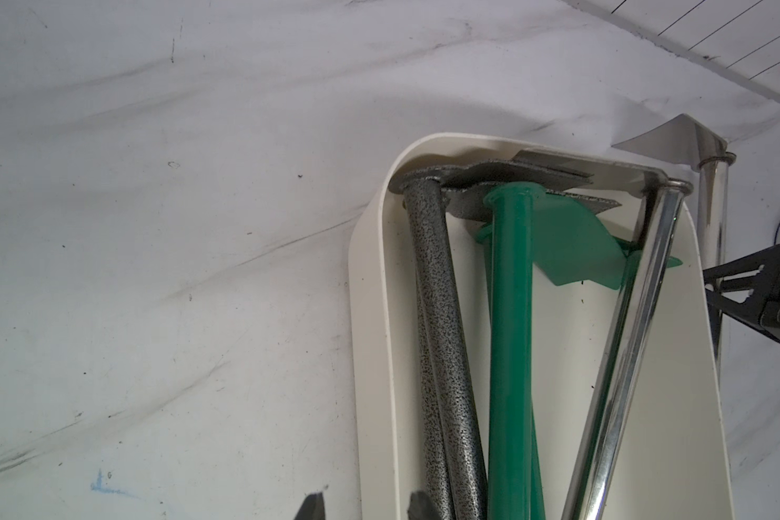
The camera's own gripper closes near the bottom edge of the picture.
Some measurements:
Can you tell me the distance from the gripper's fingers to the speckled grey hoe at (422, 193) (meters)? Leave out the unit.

0.163

